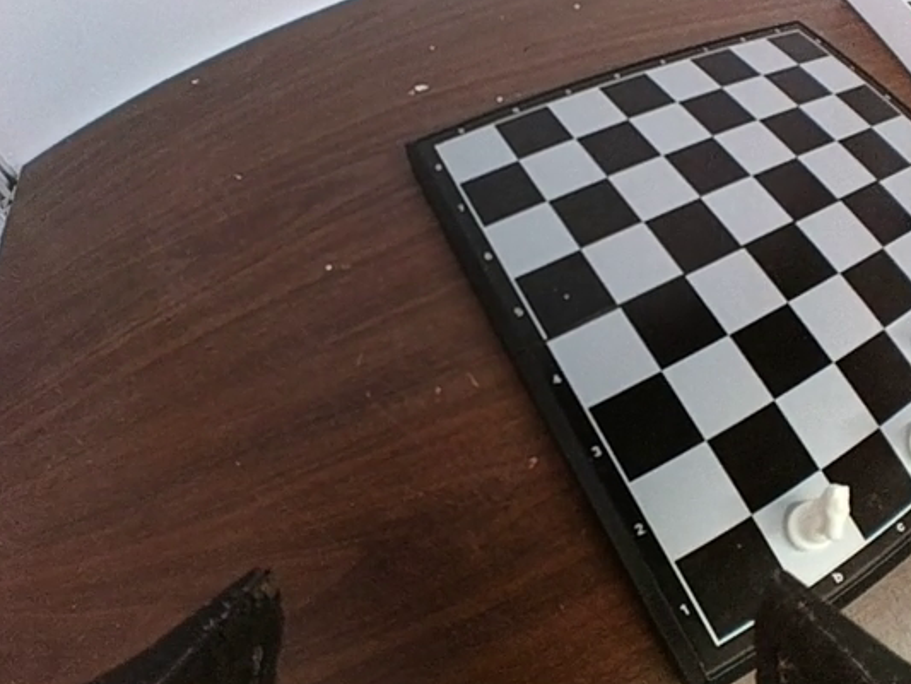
Prompt: Between the white pawn at (816, 522) and the board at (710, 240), which sits closer to the tool tip?
a: the white pawn b: the board
Response: a

